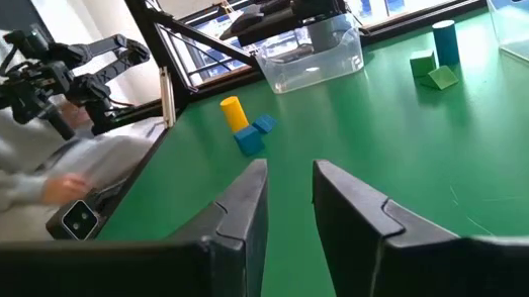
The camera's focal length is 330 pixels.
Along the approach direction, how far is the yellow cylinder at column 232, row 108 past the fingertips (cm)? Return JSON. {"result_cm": 40.6}
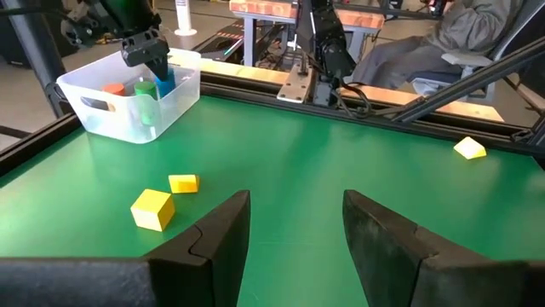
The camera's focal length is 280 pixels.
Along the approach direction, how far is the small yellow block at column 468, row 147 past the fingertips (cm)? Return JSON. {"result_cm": 31.5}
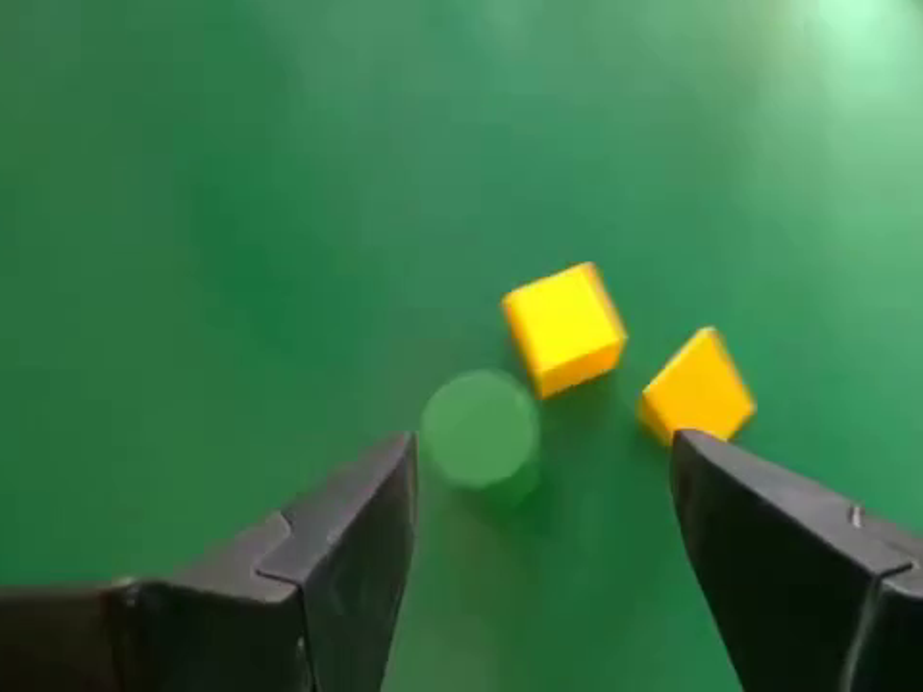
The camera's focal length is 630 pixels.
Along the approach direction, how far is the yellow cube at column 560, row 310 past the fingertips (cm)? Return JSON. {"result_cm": 10.0}
